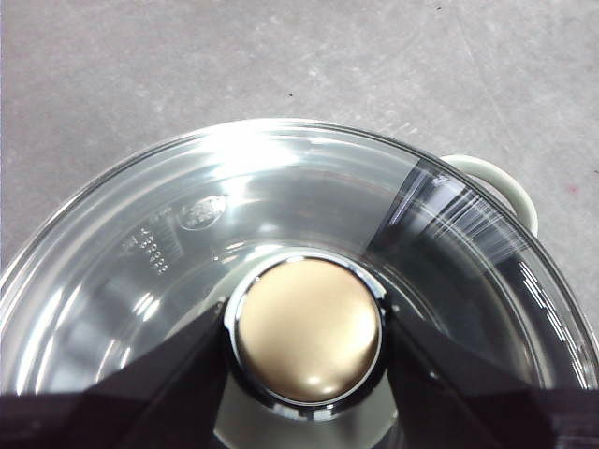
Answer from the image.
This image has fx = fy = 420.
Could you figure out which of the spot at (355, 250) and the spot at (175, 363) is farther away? the spot at (355, 250)
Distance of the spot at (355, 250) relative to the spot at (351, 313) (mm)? about 115 mm
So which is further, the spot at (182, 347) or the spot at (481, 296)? the spot at (481, 296)
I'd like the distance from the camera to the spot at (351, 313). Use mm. about 112 mm
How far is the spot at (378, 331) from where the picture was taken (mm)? about 113 mm
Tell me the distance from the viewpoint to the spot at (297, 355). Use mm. about 106 mm
